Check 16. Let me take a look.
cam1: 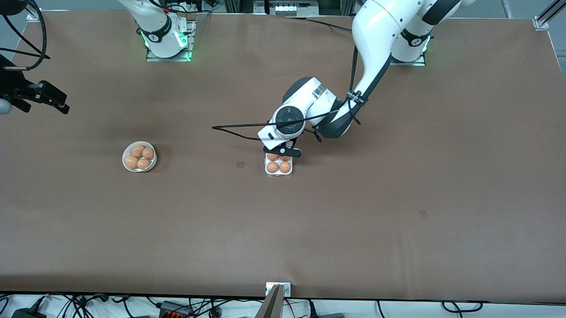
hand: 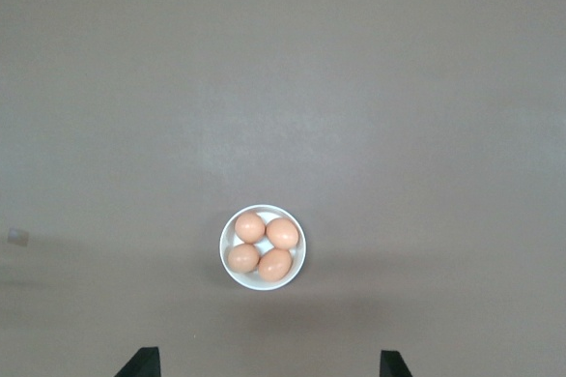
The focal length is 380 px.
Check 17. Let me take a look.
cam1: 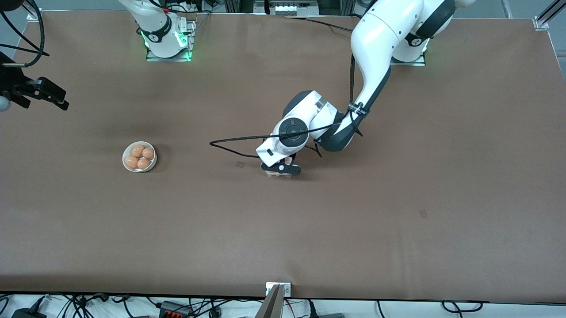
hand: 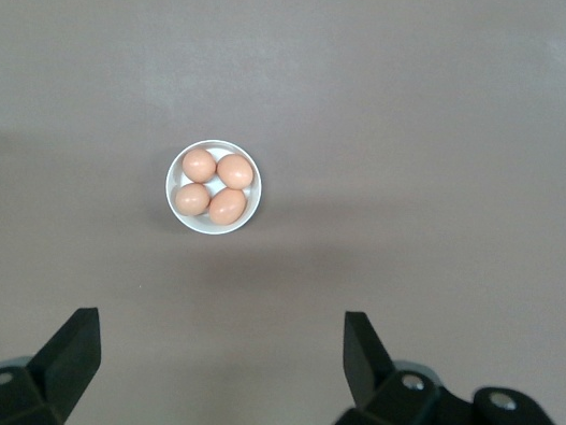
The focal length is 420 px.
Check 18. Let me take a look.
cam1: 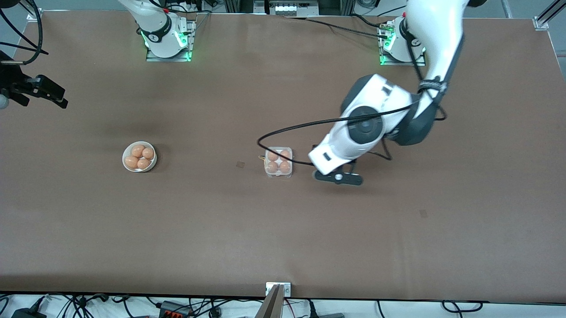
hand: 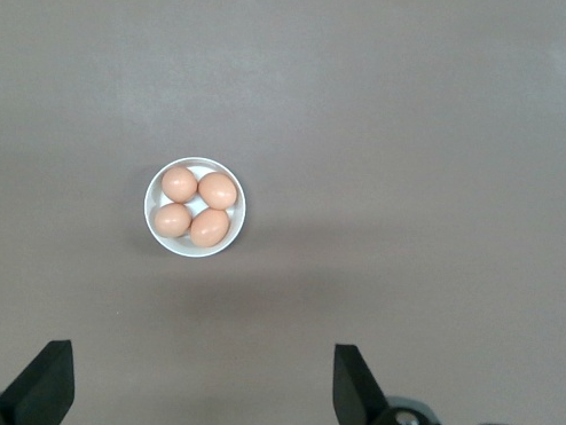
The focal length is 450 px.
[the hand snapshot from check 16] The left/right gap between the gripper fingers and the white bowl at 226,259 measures 9cm to the left.
